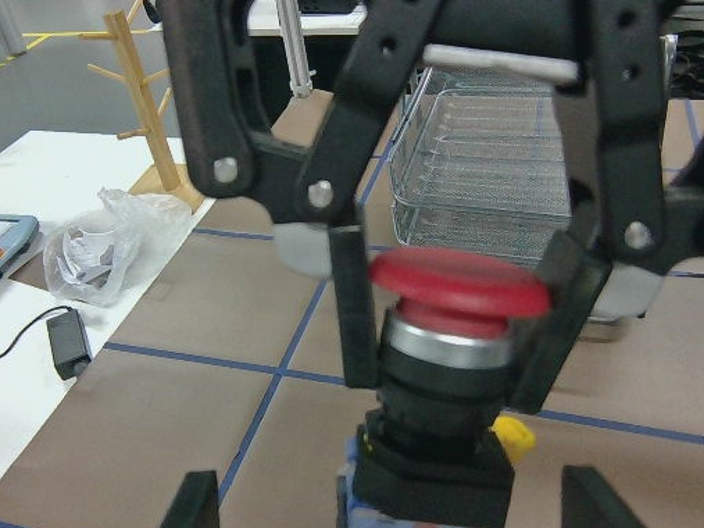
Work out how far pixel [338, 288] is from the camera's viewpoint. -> about 15.6 centimeters
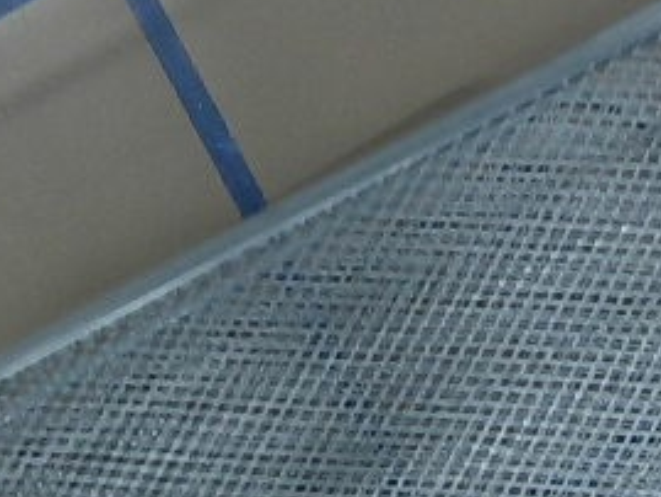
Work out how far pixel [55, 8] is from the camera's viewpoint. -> about 39.1 centimeters
